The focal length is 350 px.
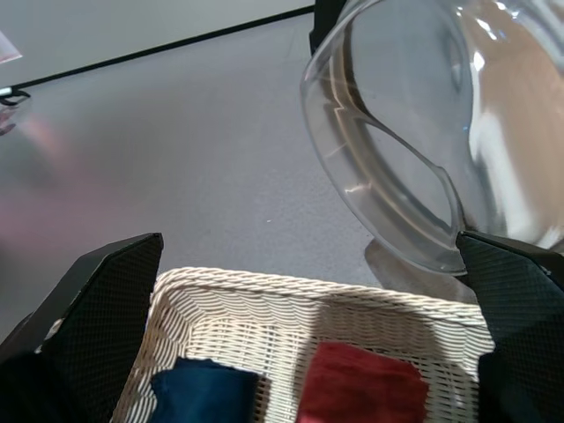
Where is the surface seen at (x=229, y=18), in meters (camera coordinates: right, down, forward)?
(-0.255, -0.964, 1.723)

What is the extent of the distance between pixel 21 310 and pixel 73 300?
43.42 inches

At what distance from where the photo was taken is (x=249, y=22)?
1723mm

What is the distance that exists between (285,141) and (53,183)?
0.930m

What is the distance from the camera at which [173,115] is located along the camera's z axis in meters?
1.343

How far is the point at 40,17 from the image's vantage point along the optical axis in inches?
73.03

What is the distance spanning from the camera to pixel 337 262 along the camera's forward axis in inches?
27.86

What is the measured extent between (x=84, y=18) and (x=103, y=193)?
1.263m

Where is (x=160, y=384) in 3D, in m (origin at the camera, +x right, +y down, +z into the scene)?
(-0.099, 0.145, 0.285)

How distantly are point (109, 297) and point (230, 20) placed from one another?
1928 mm

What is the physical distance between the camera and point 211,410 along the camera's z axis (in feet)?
0.866

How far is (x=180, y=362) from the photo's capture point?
1.003ft

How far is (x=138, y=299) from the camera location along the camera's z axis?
0.092 metres

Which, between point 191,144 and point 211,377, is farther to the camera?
point 191,144

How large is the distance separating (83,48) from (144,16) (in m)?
0.483

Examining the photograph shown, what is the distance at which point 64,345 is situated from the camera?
0.064 metres

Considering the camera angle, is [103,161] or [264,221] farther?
[103,161]

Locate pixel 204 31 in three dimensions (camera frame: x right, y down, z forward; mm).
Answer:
(-399, -940, 1796)

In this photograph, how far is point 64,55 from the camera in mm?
2035

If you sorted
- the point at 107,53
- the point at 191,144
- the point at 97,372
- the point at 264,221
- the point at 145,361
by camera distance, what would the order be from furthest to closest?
the point at 107,53 > the point at 191,144 > the point at 264,221 > the point at 145,361 > the point at 97,372

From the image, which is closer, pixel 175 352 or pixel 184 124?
pixel 175 352

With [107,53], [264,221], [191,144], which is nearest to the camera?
[264,221]

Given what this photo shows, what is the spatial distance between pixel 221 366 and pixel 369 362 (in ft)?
0.421
